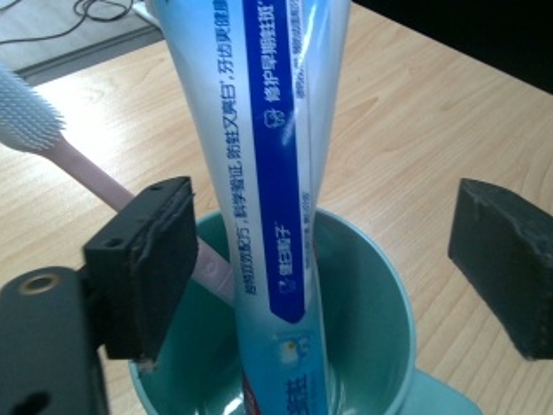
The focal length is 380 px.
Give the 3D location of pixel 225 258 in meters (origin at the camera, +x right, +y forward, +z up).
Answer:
(-0.019, 0.144, -0.019)

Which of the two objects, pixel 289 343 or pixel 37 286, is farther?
pixel 289 343

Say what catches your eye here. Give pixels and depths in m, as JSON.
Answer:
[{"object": "toothpaste tube", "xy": [272, 173], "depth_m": 0.097}, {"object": "teal cup", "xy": [367, 286], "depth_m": 0.138}, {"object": "toothbrush", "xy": [38, 130], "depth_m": 0.083}]

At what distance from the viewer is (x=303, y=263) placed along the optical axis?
10.6 cm

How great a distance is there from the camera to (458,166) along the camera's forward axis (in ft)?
0.992

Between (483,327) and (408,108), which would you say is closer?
(483,327)

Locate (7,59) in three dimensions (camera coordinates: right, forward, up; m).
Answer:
(-0.953, 1.379, 0.526)

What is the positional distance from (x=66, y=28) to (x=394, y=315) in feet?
5.992

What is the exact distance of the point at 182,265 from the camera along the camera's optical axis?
91mm

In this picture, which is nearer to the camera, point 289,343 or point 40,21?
point 289,343

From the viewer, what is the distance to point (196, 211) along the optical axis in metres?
0.264

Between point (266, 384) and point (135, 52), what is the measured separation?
0.368 m

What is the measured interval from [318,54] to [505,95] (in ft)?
1.201

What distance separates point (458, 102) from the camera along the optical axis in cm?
35.8

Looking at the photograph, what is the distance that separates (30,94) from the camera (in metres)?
0.082

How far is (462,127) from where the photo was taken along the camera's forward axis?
335mm

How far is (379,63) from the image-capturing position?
398mm

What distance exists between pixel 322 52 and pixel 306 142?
0.023m
